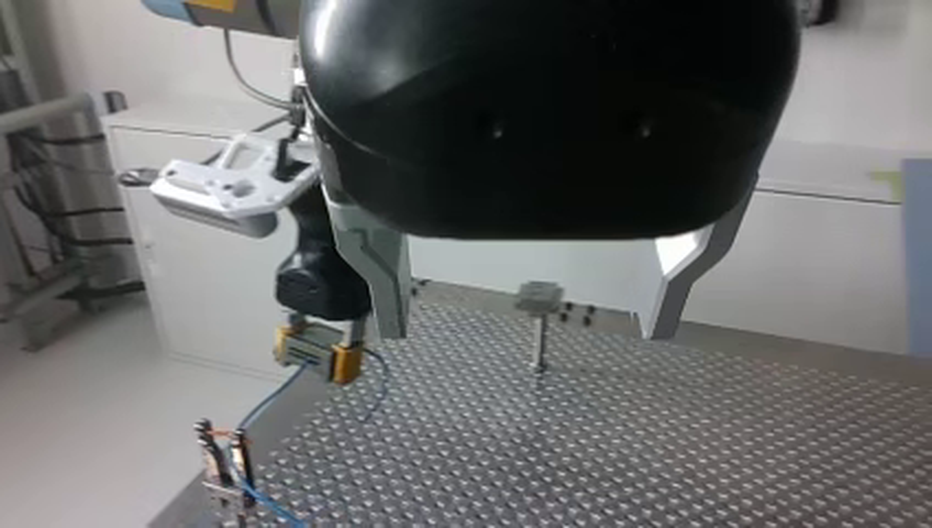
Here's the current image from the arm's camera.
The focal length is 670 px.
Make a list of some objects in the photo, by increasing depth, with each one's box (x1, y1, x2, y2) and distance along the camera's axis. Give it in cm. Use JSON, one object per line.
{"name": "metal clamp fixture", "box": [193, 418, 257, 526], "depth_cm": 44.0}
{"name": "white cabinet", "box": [108, 101, 906, 376], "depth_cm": 120.1}
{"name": "metal frame rack", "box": [0, 0, 123, 352], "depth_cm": 199.1}

